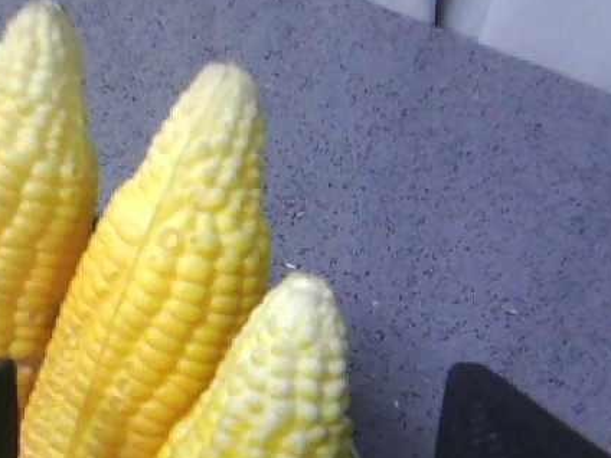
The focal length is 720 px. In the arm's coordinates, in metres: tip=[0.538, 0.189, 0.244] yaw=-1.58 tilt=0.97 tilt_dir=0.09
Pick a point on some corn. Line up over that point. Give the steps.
Corn: pixel (3, 221)
Where the gripper would land: (239, 428)
Offset right in the picture ≈ -0.054 m
Offset up in the picture ≈ 0.051 m
Picture right, in the arm's axes = (cos(yaw), sin(yaw)) = (cos(-1.58), sin(-1.58)) = (-0.009, -1.000)
Picture up, in the arm's axes = (-sin(yaw), cos(yaw)) = (1.000, -0.009)
Move = offset right · picture right + offset up · picture up = -0.054 · (-0.009, -1.000) + 0.051 · (1.000, -0.009) = (0.051, 0.054) m
Goal = tip + move = (0.538, 0.189) + (0.051, 0.054) = (0.589, 0.243) m
Length of the move = √(0.051² + 0.054²) = 0.074 m
Lined up to begin with (within 0.02 m)? 0.074 ≥ 0.02, so no
